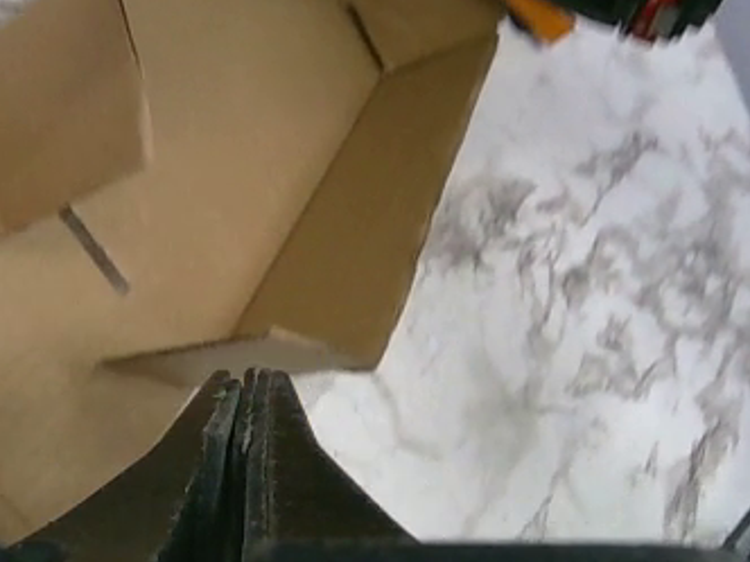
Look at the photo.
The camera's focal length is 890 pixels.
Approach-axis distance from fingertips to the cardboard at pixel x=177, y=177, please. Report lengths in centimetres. 9.1 centimeters
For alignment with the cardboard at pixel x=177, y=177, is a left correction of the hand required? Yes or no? yes
